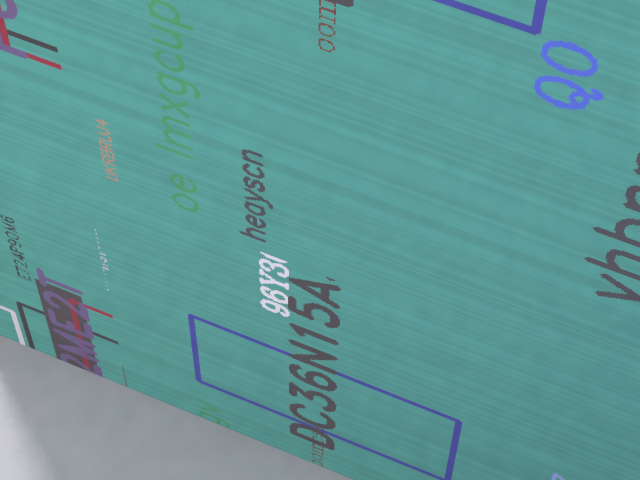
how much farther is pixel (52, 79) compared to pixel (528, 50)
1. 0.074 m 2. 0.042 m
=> 1
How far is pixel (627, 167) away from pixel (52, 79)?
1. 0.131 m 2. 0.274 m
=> 1
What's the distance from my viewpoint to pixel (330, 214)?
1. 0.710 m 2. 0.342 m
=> 2
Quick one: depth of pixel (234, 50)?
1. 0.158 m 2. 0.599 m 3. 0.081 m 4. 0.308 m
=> 4
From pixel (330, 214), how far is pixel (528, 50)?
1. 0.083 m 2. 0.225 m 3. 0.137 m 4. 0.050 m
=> 1
